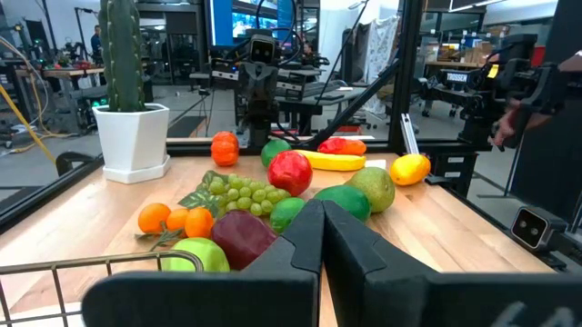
What is the depth value of point (x=155, y=201)? I need it in metres. Use a full sentence.
Answer: Looking through the camera, point (x=155, y=201) is about 0.508 metres away.
camera to point (x=436, y=25) distance pls
I need it in metres. Use a full sentence.
Answer: Measured from the camera, point (x=436, y=25) is 4.996 metres away.
Quick check: how far is point (x=475, y=200) from point (x=257, y=80)? I need it in metres. Use a full sentence.
Answer: distance from point (x=475, y=200) to point (x=257, y=80) is roughly 2.478 metres
Depth estimate for point (x=257, y=80), please. I need it in metres. Use a full sentence.
Answer: Point (x=257, y=80) sits 0.517 metres from the camera.
Give me the difference in range between point (x=475, y=200) and point (x=75, y=269), the first being farther. I need it in metres. Use a full sentence.
Answer: Along the optical axis, point (x=475, y=200) lies beyond point (x=75, y=269) by 2.054 metres.
